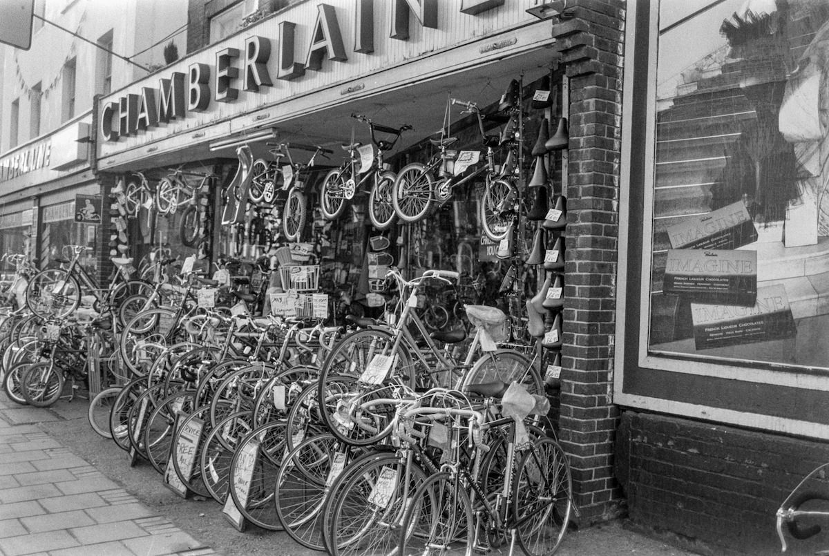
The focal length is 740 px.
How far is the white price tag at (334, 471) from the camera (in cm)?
500.4
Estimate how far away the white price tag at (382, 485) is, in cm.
423.4
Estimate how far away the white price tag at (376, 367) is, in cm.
510.5
